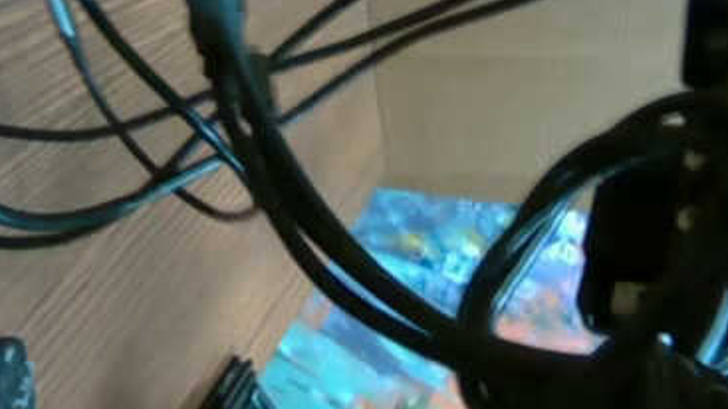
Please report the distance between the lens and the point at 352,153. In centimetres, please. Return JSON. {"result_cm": 80.0}
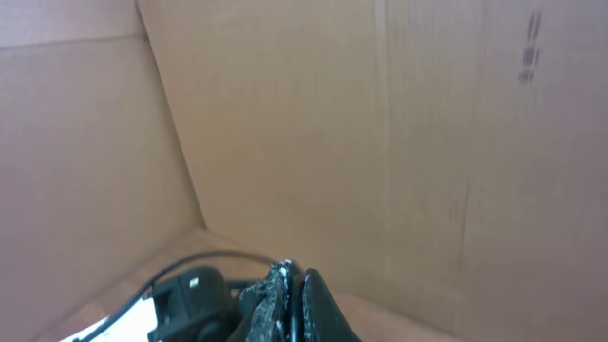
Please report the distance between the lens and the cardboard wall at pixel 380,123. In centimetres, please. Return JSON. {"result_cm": 53.2}
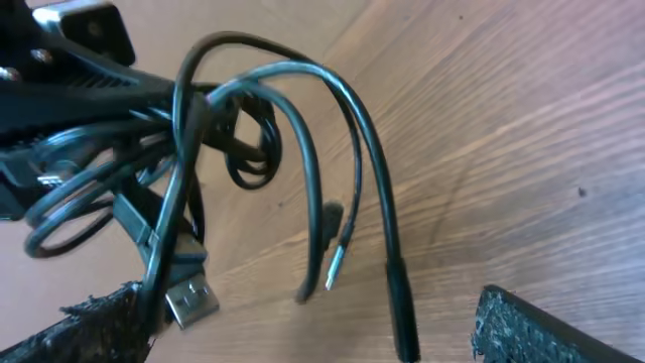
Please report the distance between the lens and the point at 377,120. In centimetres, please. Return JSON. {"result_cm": 37.6}
